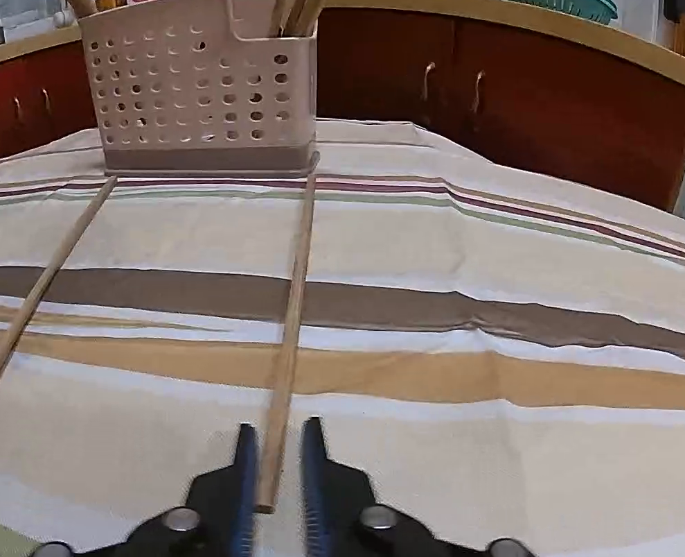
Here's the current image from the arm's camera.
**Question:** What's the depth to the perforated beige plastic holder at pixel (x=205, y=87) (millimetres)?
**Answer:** 277 mm

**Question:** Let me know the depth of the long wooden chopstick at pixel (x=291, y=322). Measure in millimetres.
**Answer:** 174 mm

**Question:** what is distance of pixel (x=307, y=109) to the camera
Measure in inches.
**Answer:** 11.7 in

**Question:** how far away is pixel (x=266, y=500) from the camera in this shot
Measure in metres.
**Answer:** 0.109 m

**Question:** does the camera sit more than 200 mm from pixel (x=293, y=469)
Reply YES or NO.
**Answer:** NO

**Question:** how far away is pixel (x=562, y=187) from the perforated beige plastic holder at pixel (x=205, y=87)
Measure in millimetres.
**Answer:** 317 mm

